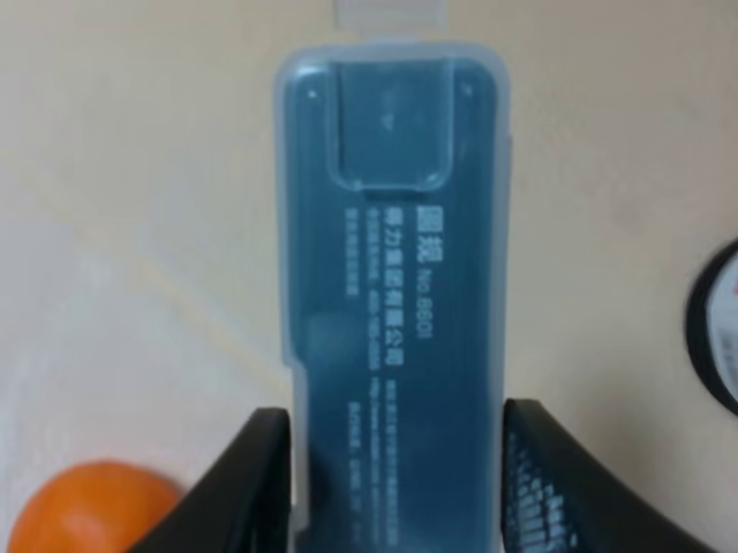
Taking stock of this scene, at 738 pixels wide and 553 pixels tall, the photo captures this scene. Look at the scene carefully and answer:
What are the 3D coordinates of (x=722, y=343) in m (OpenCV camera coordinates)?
(0.138, 0.026, 0.279)

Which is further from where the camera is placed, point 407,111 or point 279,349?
point 279,349

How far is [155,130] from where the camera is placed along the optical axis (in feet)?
1.072

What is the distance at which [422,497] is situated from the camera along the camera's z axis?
107 millimetres

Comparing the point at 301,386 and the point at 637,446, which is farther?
the point at 637,446

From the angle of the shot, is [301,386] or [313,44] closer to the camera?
[301,386]

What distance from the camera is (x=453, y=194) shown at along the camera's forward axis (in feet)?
0.327

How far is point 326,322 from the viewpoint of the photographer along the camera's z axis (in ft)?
0.339

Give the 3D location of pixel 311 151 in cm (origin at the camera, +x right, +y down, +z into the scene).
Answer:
(-0.8, -1.8, 10.0)

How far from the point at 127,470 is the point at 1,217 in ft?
0.460

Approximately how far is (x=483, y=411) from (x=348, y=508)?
0.025 metres

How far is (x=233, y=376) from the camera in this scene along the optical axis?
316mm

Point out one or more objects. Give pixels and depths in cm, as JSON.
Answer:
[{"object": "case", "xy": [392, 298], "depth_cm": 10.2}]

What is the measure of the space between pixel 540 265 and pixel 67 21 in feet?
0.812

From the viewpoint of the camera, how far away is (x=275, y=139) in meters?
0.316

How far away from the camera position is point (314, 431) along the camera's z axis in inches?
4.16

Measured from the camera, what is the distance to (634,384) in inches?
11.24

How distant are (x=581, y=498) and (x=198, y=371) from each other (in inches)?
10.01
